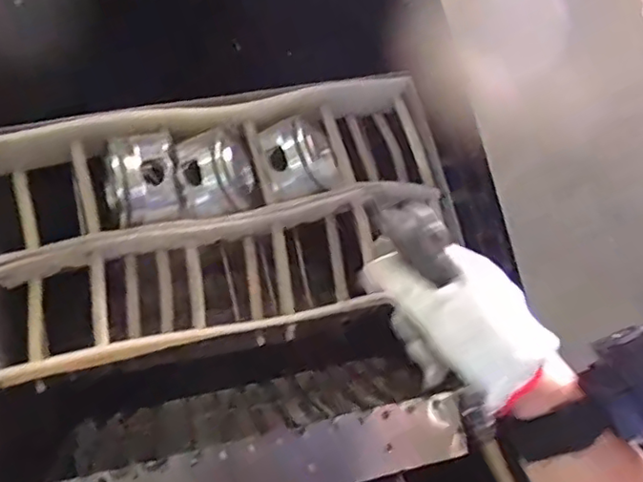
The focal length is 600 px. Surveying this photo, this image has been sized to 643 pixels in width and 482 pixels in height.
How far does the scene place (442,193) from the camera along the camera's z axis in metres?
0.59

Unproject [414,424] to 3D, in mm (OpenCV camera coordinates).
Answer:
(97, 192, 631)

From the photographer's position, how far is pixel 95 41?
644mm

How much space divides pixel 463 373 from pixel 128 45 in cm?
51.3

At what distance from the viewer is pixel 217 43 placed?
2.340 feet

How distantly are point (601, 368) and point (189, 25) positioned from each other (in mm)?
560

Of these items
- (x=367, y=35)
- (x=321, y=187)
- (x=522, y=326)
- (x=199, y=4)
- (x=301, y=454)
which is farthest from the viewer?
(x=367, y=35)

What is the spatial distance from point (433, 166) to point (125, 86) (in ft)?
1.19

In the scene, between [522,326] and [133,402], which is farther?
[133,402]

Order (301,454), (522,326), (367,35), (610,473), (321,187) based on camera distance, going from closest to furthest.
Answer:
(610,473)
(522,326)
(321,187)
(301,454)
(367,35)

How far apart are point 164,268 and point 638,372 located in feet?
1.32

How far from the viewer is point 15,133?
52.1cm

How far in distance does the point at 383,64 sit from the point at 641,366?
1.677 ft

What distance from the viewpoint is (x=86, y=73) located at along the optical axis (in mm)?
651

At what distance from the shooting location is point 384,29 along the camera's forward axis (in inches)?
28.84

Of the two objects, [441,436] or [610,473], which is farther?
[441,436]

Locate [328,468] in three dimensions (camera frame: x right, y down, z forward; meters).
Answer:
(0.007, 0.228, 0.605)

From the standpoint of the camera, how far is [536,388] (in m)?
0.37

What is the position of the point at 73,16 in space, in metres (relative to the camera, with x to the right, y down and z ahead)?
(-0.264, -0.239, 0.624)

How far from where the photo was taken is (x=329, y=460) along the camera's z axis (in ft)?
2.00

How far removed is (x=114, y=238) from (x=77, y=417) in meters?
0.36

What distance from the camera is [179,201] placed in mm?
526
